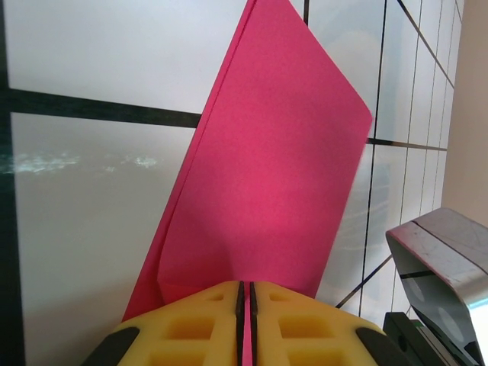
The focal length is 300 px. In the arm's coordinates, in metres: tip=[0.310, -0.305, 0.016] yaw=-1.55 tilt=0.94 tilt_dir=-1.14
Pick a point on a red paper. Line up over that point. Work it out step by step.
Red paper: at (253, 213)
Spot straight below the gripper: (226, 286)
Error right in the picture ≈ 0.012 m
Error up in the picture ≈ 0.023 m
Picture right, in the arm's axes = (cos(yaw), sin(yaw)) = (cos(-1.55), sin(-1.55)) = (0.021, -1.000)
Picture up, in the arm's axes = (-sin(yaw), cos(yaw)) = (1.000, 0.021)
Move = error right × picture right + error up × picture up = 0.012 × (0.021, -1.000) + 0.023 × (1.000, 0.021) = (0.023, -0.012) m
New position = tip + move = (0.310, -0.305) + (0.023, -0.012) = (0.333, -0.317) m
Length of the move = √(0.023² + (-0.012)²) = 0.026 m
Lined up before the move (within 0.02 m)? 0.026 ≥ 0.02, so no
